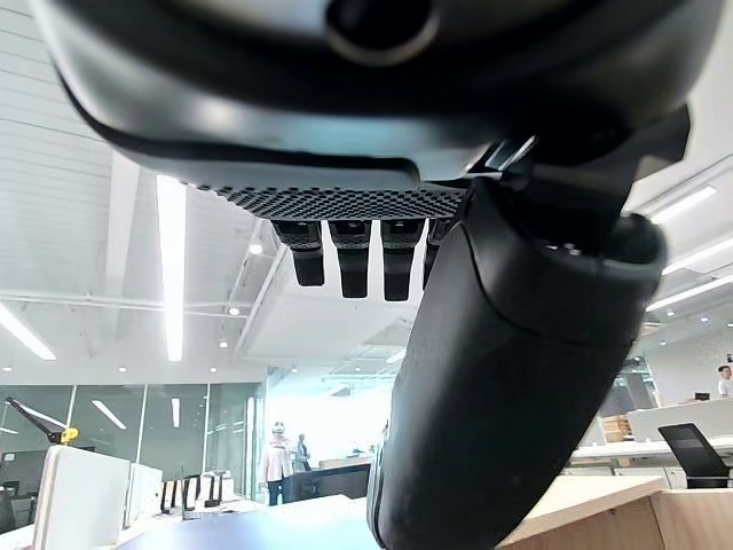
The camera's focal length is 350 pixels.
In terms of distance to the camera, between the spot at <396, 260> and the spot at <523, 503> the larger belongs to the spot at <396, 260>.
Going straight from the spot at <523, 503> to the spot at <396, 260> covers 11 centimeters.
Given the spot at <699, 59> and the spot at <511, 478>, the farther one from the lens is the spot at <511, 478>.
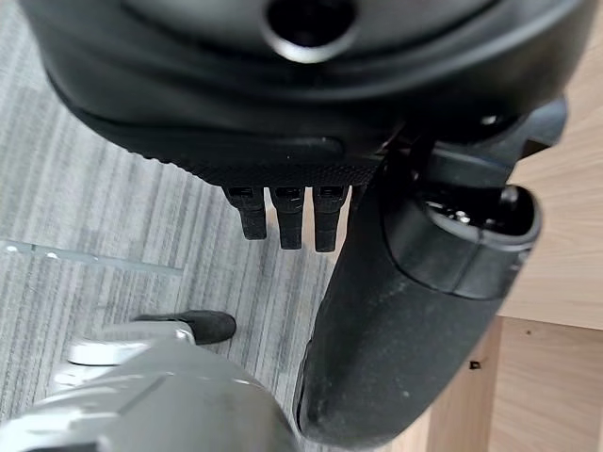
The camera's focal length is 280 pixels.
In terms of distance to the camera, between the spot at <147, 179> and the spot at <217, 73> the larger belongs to the spot at <147, 179>.
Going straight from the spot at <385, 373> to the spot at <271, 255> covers 57 centimeters.
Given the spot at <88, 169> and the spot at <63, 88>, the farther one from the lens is the spot at <88, 169>.
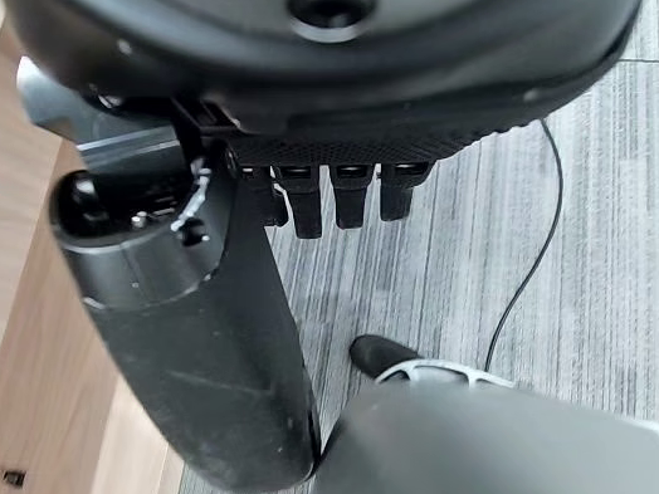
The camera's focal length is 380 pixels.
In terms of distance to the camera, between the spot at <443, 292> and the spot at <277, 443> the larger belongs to the spot at <443, 292>.
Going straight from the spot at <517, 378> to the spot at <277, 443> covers 56 centimeters.
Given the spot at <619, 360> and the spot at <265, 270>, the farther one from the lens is the spot at <619, 360>.
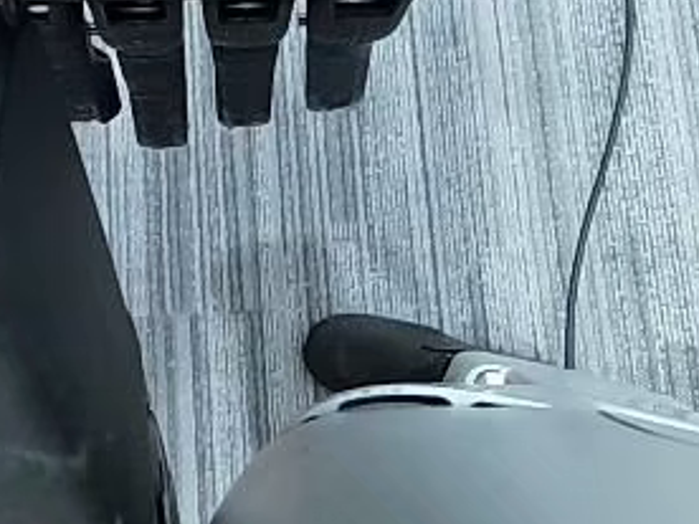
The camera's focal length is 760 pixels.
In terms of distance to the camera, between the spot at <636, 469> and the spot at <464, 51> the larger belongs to the spot at <464, 51>.
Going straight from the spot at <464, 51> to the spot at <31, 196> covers 57 centimeters.
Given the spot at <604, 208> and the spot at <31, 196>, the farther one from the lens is the spot at <604, 208>.
